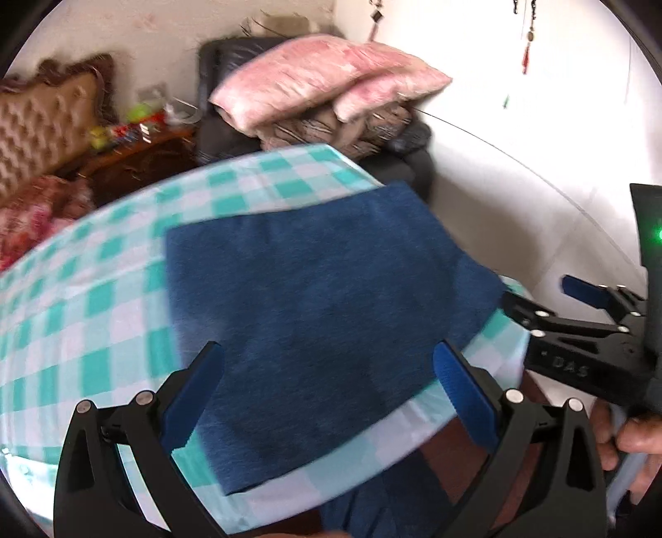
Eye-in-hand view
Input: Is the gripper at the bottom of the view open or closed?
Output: The gripper is open, with its two blue-padded jaws spread apart.
Input: How far does the point near <315, 290> sit from point <142, 297>? Use a full sentence.
Output: The distance of point <142, 297> from the point near <315, 290> is about 21.4 centimeters.
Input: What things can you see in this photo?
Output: There is a dark blue cloth, a checkered table cover, pink pillows on a black seat, a tufted headboard, a wooden nightstand, hanging tassels, and some gripper parts with a person's hand.
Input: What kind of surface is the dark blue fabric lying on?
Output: A green and white checkered cloth
